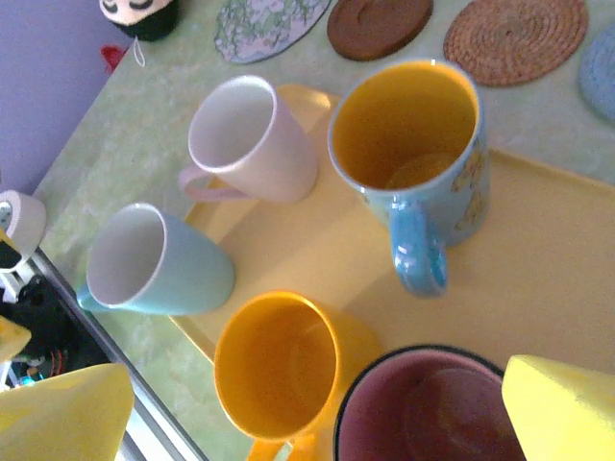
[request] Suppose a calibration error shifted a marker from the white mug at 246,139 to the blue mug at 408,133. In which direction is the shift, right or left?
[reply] right
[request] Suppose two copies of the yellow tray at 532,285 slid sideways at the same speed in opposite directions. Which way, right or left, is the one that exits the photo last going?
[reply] left
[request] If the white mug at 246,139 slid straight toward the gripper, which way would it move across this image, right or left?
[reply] right
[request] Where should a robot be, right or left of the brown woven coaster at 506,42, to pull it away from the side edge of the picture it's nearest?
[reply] left
